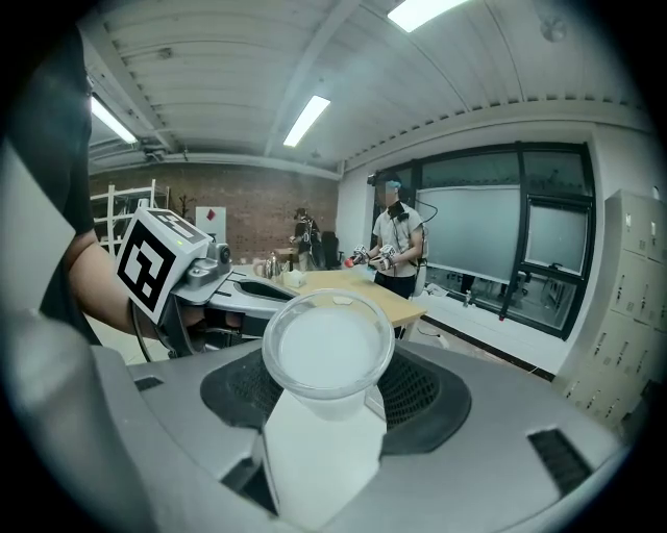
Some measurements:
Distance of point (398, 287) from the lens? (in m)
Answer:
1.24 m
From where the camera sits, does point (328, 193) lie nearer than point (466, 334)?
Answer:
no
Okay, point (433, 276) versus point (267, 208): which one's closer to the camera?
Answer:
point (433, 276)
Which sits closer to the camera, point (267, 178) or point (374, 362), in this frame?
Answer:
point (374, 362)
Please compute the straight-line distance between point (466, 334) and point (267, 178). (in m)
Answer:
4.37 m
